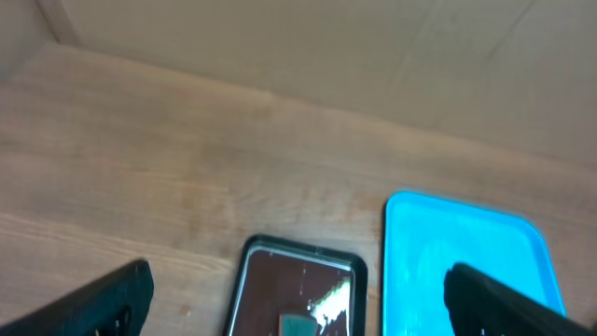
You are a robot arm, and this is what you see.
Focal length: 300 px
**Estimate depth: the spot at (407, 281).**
It's 48.5 cm away.

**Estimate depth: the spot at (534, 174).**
It's 66.4 cm away.

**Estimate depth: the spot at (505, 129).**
It's 65.7 cm away.

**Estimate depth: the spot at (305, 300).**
It's 44.4 cm away.

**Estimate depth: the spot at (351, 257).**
It's 47.5 cm away.

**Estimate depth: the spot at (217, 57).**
It's 62.1 cm away.

